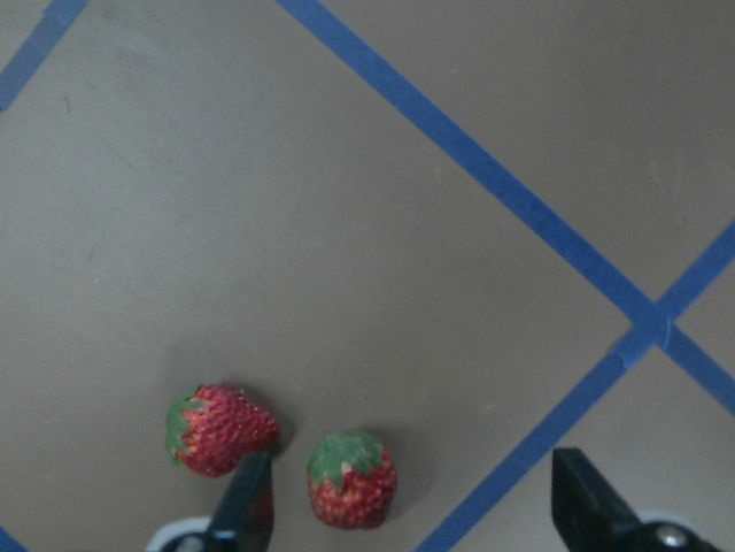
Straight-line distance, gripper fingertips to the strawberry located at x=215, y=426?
6.7 cm
